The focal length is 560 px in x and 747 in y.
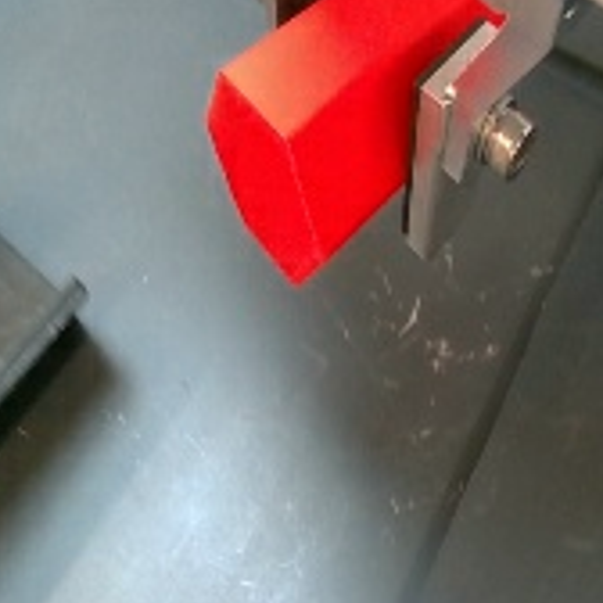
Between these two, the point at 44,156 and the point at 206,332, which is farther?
the point at 44,156

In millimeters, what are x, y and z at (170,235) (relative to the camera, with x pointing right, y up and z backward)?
(-53, 20, -230)

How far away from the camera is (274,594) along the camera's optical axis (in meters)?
0.171

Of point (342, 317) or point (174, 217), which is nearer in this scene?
point (342, 317)

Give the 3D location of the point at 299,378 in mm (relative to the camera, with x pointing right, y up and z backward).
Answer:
(0, -20, -200)

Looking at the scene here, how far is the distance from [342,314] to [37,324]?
0.330ft

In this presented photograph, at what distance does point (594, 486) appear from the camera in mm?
138

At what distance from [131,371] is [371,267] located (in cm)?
9.3

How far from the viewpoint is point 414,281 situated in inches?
8.36

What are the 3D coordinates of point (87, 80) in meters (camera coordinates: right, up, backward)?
(-0.103, 0.080, -0.273)

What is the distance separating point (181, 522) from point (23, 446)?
6.0cm

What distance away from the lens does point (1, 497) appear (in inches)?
7.51

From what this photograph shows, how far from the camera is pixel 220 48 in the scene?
0.907 ft

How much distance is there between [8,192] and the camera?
0.809ft

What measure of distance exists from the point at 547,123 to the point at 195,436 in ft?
0.588

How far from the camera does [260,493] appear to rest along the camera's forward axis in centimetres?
18.4

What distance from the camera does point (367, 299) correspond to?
0.211 meters

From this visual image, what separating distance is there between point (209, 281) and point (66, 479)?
7.1 centimetres

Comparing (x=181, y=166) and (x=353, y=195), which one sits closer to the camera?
(x=353, y=195)

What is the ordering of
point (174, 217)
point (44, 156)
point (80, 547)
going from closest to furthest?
1. point (80, 547)
2. point (174, 217)
3. point (44, 156)

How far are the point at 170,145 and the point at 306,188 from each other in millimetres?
161

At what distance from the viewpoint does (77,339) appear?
0.213 metres

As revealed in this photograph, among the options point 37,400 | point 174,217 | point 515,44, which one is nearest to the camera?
point 515,44
